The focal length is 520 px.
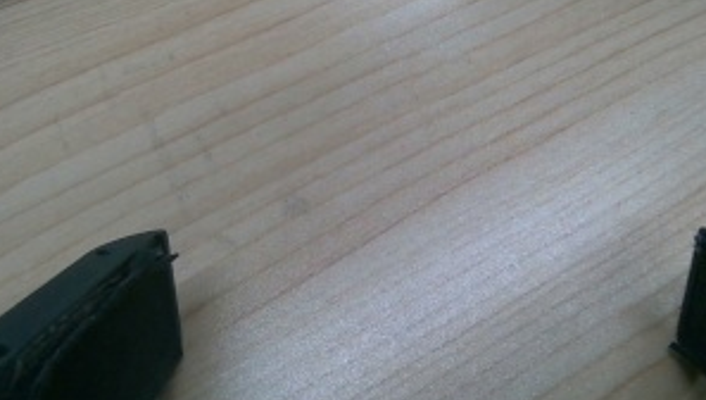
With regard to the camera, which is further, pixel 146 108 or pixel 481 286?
pixel 146 108

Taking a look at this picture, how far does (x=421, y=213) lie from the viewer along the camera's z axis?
0.11 m

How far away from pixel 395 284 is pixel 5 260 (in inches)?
3.14

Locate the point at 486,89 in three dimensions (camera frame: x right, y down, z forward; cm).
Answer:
(3.2, -2.6, 12.3)

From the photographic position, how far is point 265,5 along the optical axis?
13.9cm

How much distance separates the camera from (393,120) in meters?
0.12

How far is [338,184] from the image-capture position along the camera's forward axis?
0.11m

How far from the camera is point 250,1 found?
5.52 inches

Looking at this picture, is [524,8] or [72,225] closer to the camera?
[72,225]

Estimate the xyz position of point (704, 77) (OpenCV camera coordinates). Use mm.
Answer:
(85, -30, 121)

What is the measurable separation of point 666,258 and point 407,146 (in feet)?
0.19

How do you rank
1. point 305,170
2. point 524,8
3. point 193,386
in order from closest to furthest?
point 193,386 < point 305,170 < point 524,8

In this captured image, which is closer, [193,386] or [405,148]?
[193,386]

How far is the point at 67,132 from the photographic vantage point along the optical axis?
0.401 ft

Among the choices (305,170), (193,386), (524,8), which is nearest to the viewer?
(193,386)

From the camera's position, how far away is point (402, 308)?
0.10 m

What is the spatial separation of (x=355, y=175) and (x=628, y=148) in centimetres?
6.1

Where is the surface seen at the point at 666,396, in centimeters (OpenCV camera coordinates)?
(5.6, 3.5, 8.8)

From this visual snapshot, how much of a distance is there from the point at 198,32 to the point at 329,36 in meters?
0.03

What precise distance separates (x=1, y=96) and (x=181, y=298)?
7.3cm

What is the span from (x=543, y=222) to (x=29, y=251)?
0.349 feet

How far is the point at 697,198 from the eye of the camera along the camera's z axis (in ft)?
0.35

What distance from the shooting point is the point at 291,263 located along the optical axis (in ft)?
0.34
